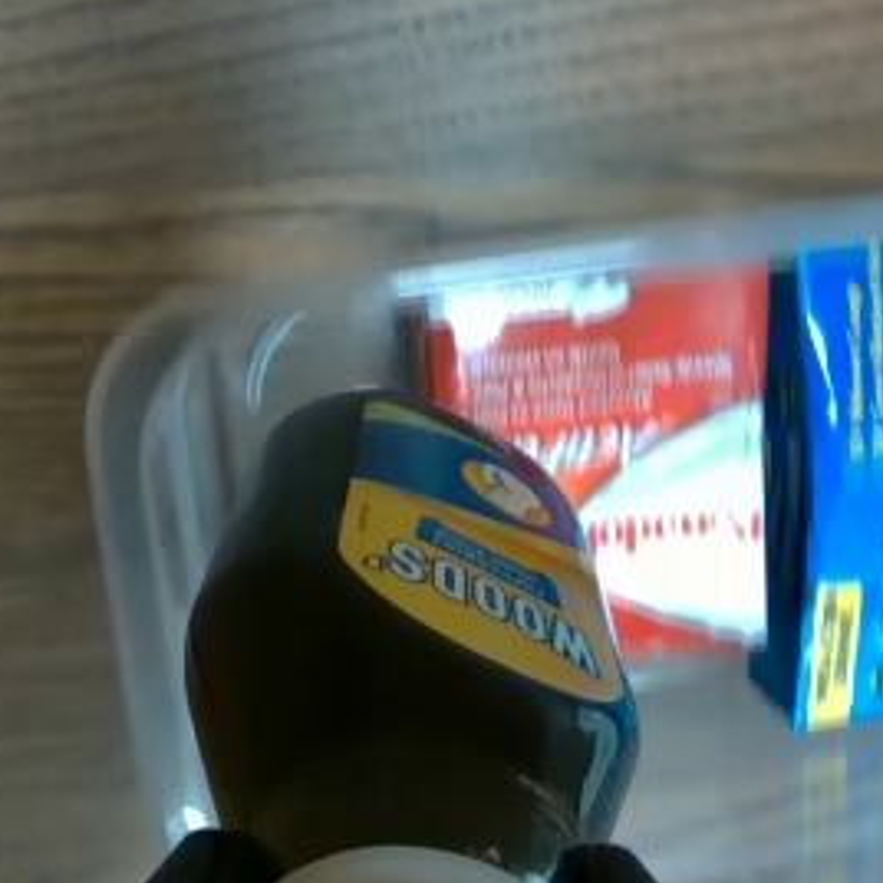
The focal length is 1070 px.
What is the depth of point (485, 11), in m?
0.220
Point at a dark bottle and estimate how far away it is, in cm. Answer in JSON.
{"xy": [410, 693], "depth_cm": 9.9}
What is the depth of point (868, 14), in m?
0.230
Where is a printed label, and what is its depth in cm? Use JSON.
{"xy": [459, 545], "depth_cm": 12.0}
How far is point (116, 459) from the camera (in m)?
0.240
